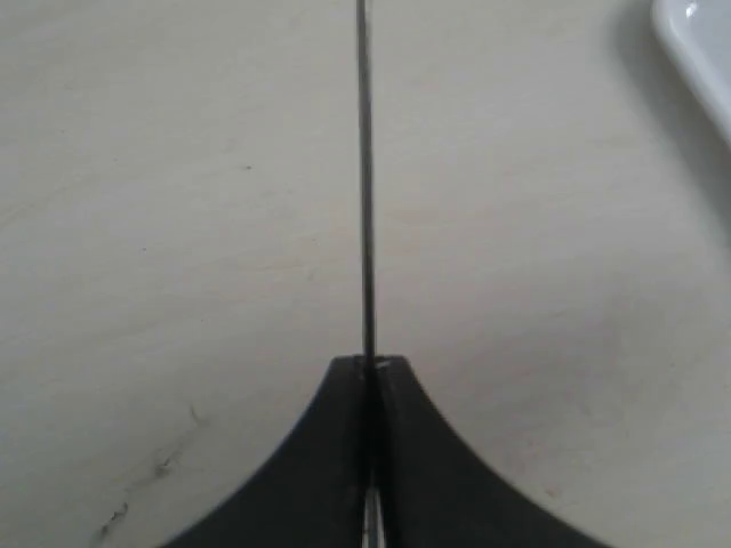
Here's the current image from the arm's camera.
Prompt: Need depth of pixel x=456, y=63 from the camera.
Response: About 26.0 cm.

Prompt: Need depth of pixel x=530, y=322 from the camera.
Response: About 21.6 cm.

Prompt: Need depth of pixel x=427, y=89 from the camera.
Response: About 25.7 cm.

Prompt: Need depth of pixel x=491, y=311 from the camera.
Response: About 21.9 cm.

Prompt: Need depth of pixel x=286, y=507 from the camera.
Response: About 6.6 cm.

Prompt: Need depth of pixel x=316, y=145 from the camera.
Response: About 25.4 cm.

